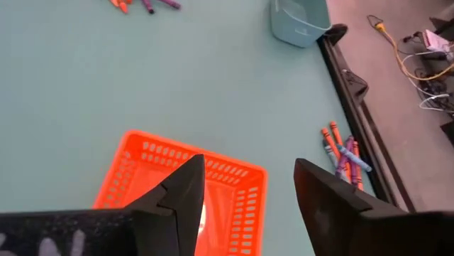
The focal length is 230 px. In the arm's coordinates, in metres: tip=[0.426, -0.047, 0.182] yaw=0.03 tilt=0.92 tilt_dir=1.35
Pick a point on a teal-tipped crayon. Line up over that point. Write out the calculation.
Teal-tipped crayon: pixel (342, 149)
Going straight down, the gripper lands at: (186, 221)
Error right in the picture: about 0.232 m
Error up in the picture: about 0.114 m
Picture right, in the arm's axes = (cos(yaw), sin(yaw)) = (cos(0.03), sin(0.03)) = (1.000, 0.030)
Picture up, in the arm's axes = (-sin(yaw), cos(yaw)) = (-0.030, 1.000)
Move = error right * picture right + error up * picture up = 0.232 * (1.000, 0.030) + 0.114 * (-0.030, 1.000) = (0.229, 0.121) m
Target = tip + move = (0.426, -0.047) + (0.229, 0.121) = (0.655, 0.074) m
Length of the move = sqrt(0.229^2 + 0.121^2) = 0.259 m
Lined up before the move (within 0.02 m)? 0.259 >= 0.02, so no
